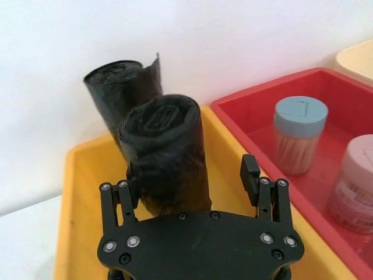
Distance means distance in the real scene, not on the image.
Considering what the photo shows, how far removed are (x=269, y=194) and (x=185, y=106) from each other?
76 mm

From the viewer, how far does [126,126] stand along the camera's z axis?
116 mm

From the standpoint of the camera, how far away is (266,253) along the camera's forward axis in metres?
0.10

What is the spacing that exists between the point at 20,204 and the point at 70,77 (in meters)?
0.20

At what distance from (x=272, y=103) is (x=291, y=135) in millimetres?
101

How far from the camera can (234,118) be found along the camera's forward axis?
0.32m

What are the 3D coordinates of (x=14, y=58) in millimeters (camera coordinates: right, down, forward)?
(-166, -81, 218)

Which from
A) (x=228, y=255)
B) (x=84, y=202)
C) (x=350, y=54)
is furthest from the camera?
(x=350, y=54)

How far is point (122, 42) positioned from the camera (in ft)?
0.80

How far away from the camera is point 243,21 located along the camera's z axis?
27.3 cm

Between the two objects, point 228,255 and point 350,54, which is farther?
point 350,54

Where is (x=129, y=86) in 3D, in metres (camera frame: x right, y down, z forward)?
(-0.041, -0.040, 0.165)

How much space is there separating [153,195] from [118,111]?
0.232 ft

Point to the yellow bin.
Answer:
(70,193)

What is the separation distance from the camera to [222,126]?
0.843 feet

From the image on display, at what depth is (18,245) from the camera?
0.864 feet

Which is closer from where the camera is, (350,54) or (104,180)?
(104,180)

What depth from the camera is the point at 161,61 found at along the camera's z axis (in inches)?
10.63
